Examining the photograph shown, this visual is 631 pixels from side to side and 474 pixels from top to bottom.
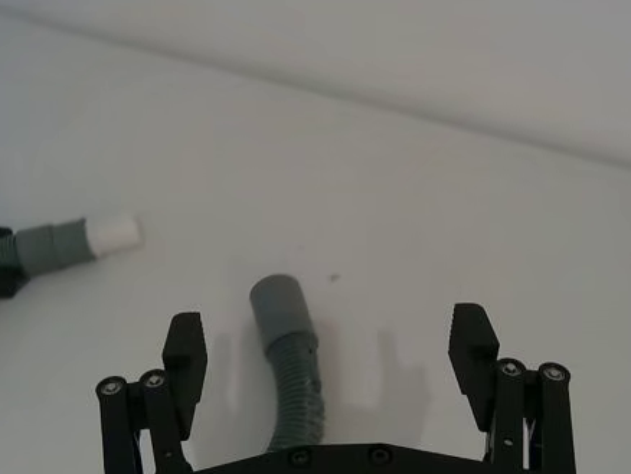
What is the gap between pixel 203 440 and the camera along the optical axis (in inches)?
9.64

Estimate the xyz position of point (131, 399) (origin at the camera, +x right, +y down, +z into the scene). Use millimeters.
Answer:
(-47, 42, 143)

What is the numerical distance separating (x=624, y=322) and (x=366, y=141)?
0.605 ft

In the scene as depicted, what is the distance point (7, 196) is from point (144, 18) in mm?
204

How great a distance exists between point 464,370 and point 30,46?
1.524 feet

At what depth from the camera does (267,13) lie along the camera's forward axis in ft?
1.388

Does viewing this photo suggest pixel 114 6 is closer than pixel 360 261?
No

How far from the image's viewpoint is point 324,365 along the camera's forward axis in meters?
0.269

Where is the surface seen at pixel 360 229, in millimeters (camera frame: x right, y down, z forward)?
(25, -4, 320)

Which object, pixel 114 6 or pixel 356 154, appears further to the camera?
pixel 114 6

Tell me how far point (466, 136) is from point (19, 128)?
0.308 m

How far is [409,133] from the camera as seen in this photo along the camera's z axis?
1.236 feet

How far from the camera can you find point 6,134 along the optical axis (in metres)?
0.395

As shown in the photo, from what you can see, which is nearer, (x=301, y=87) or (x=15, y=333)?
(x=15, y=333)

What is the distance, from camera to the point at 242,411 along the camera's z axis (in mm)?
254

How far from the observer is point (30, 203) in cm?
34.8

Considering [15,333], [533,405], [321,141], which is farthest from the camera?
[321,141]

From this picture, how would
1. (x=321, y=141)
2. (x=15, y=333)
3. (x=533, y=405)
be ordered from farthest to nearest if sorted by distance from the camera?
(x=321, y=141) > (x=15, y=333) > (x=533, y=405)

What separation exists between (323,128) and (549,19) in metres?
0.150

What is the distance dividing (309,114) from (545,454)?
0.303m

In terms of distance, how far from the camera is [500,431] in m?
0.135

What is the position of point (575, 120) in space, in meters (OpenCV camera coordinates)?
(0.169, -0.076, 0.373)

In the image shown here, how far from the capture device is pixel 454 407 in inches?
9.90
